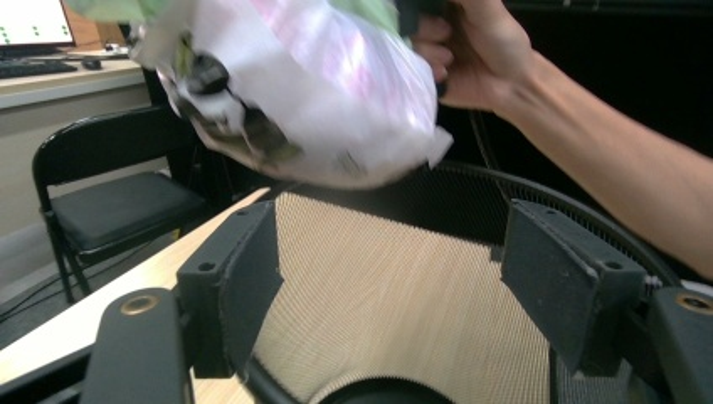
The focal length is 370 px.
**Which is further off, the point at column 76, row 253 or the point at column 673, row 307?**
point at column 76, row 253

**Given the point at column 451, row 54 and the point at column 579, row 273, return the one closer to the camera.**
point at column 579, row 273

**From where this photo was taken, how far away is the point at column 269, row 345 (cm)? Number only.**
45.7

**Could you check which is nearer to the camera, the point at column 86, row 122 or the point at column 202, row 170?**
point at column 86, row 122

